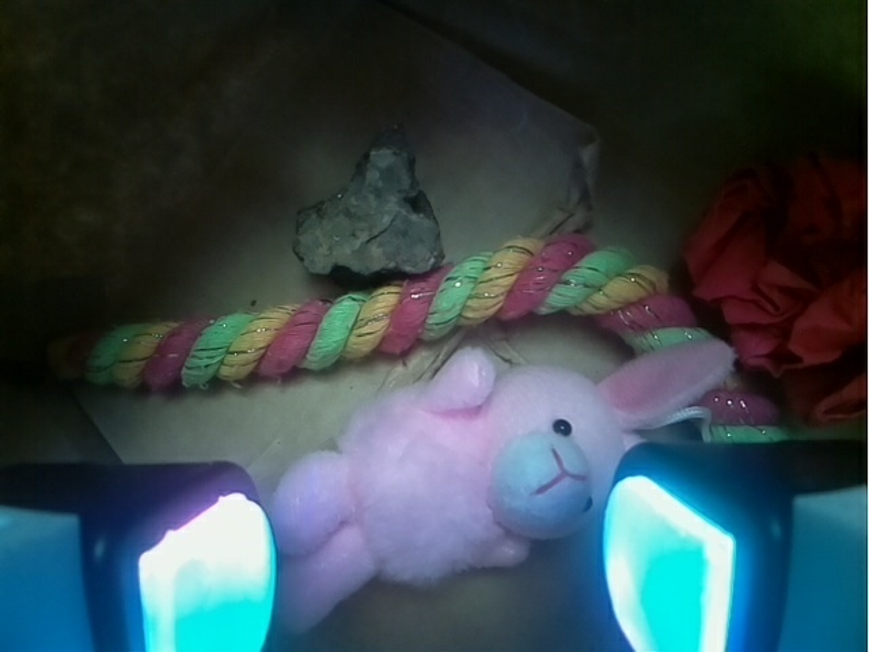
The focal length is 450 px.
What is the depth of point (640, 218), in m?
0.123
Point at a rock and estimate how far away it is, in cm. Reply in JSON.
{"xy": [372, 234], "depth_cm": 10.2}
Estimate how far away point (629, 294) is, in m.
0.103
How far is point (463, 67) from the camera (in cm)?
12.9
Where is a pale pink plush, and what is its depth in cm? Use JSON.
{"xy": [463, 467], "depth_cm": 9.0}
